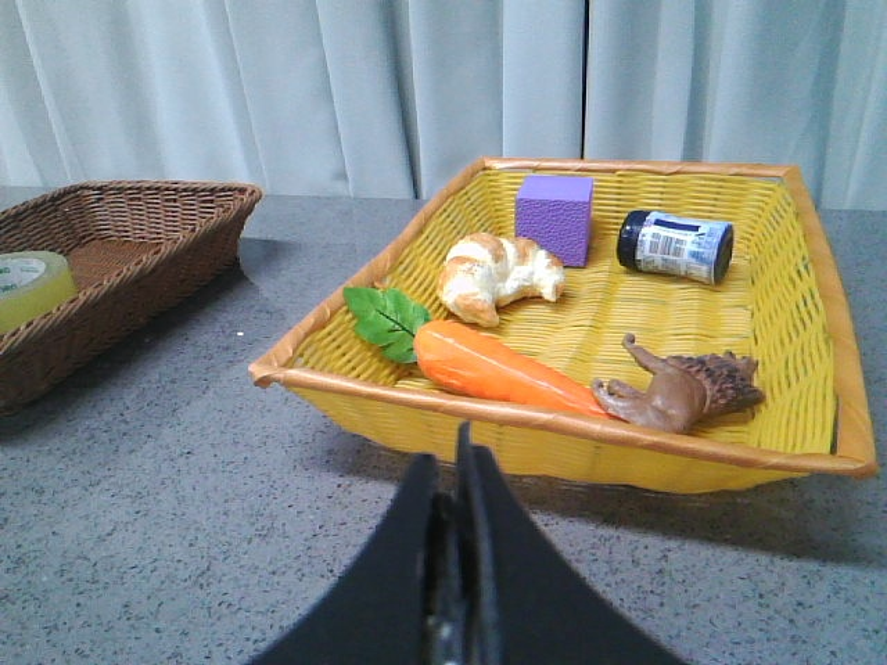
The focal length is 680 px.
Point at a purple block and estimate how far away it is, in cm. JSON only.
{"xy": [552, 211], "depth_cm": 55.7}
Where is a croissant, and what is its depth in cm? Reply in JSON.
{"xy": [491, 270], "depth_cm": 51.1}
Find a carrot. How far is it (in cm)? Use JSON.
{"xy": [460, 359], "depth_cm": 40.9}
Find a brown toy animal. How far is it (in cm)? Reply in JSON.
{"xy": [690, 388], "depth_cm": 36.7}
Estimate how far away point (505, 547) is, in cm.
8.2
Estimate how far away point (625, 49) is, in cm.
67.7
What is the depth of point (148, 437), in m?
0.432
